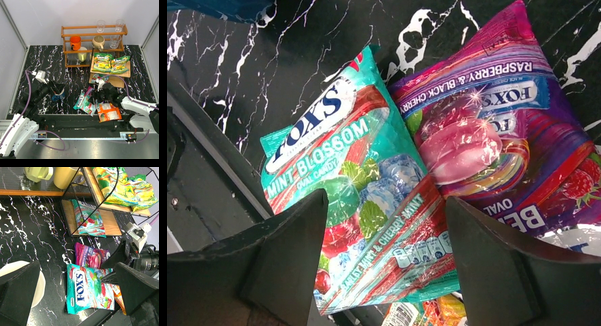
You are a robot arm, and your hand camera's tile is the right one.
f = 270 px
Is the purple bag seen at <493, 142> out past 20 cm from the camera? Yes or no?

no

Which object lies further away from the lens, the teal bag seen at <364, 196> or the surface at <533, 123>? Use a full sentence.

Seen from the camera, of the teal bag seen at <364, 196> and the surface at <533, 123> the further one is the teal bag seen at <364, 196>.

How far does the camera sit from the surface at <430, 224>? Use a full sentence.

The distance from the camera to the surface at <430, 224> is 14.7 cm.

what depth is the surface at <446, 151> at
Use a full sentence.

The surface at <446, 151> is at a depth of 15.1 cm.

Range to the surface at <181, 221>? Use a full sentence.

Along the camera's viewing axis, the surface at <181, 221> is 32.6 cm out.

